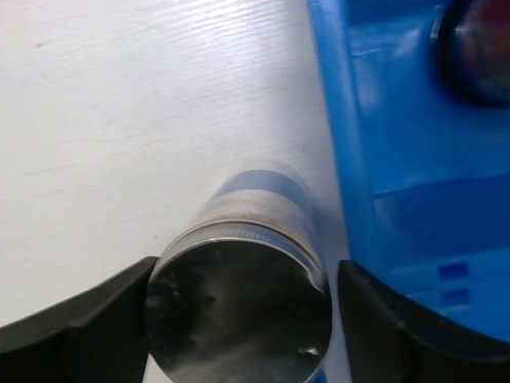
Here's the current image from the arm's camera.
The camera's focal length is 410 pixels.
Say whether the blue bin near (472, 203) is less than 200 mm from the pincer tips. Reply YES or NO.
YES
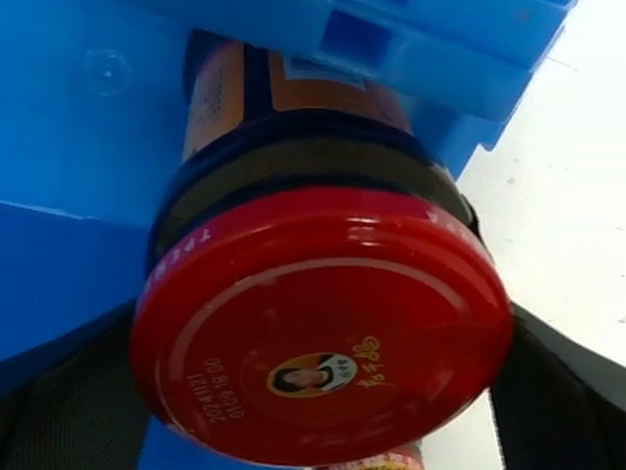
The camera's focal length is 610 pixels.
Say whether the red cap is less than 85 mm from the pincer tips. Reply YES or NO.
YES
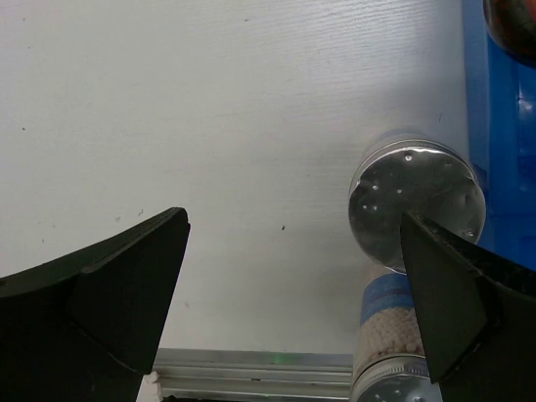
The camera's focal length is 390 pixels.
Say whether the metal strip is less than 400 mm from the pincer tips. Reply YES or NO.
YES
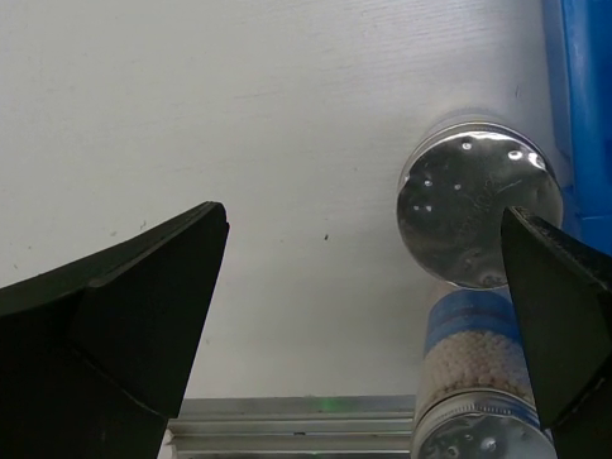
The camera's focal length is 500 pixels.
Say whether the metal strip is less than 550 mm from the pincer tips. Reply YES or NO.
YES
